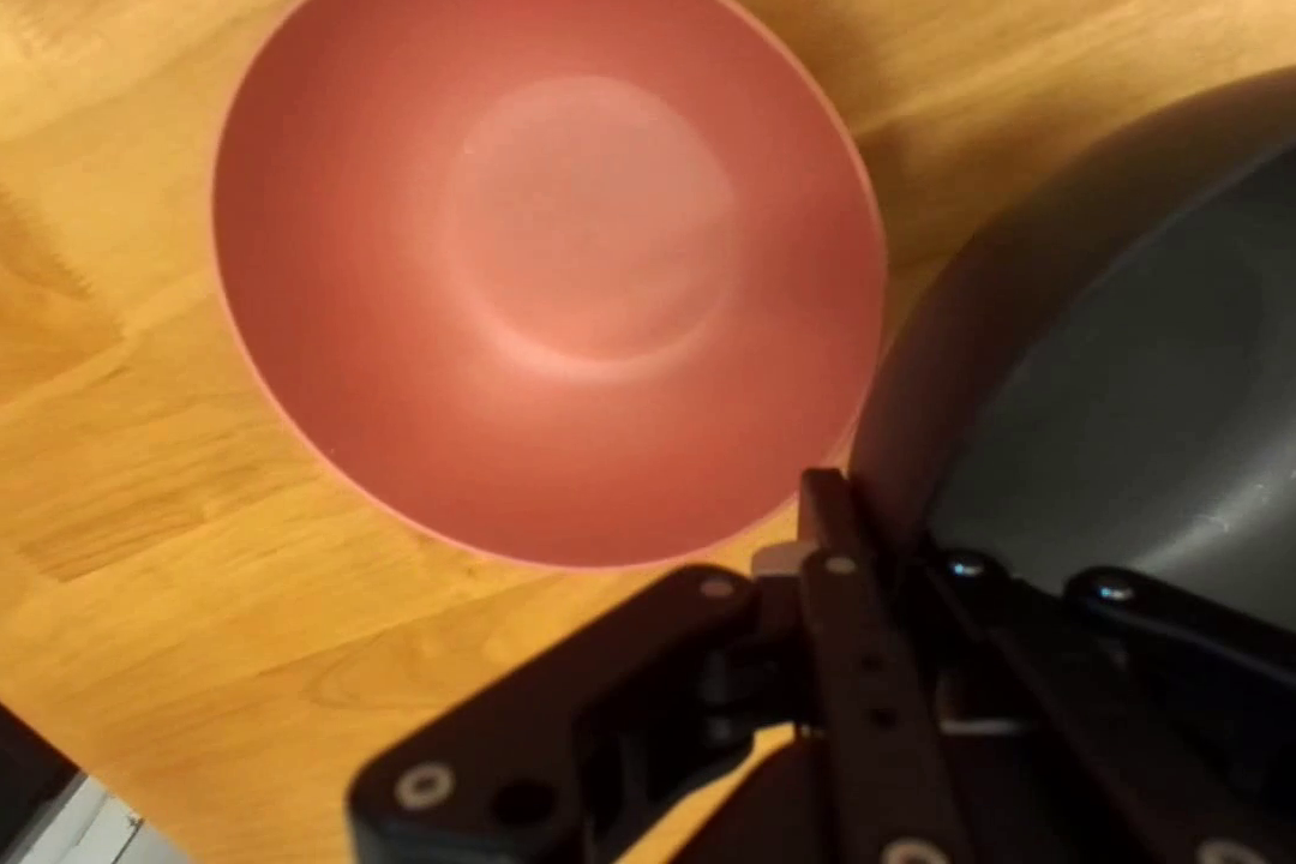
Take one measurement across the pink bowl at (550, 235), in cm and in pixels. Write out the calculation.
Physical size ≈ 17.0 cm
Opposite edges: (225, 283), (883, 283)
Size in the image = 883 - 225 = 658 px
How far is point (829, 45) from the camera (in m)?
0.241
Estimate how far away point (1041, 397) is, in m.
0.185
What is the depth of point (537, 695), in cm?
9.8
